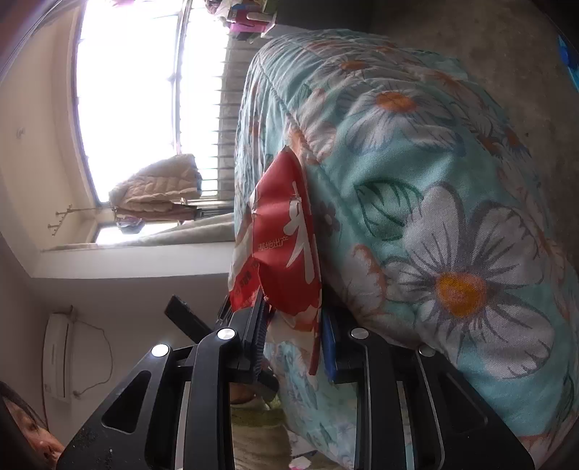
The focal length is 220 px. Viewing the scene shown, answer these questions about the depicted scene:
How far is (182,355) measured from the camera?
2.68 inches

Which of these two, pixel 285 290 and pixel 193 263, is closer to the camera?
pixel 285 290

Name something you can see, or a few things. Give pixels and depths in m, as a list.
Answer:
- red paper bag (286, 246): 0.098 m

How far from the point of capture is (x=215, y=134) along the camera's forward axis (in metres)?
2.143

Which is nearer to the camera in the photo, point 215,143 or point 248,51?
point 248,51

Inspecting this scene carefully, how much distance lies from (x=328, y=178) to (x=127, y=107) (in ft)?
9.260

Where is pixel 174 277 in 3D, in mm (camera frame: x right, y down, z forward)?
(-836, 273, 1352)

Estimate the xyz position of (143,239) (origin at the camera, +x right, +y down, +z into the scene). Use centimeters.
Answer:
(-125.1, 1.4, 151.5)

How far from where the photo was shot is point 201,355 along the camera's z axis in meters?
0.062

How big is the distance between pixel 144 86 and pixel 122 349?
2616 mm

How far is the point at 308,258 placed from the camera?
0.097 m

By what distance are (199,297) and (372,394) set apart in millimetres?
1739

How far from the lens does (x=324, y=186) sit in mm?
109

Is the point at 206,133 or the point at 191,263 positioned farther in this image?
the point at 206,133

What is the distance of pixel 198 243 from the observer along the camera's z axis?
1619 millimetres

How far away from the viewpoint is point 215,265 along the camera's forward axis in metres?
1.505

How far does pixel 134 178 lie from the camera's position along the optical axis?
6.084ft

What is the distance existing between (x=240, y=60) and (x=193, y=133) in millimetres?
932
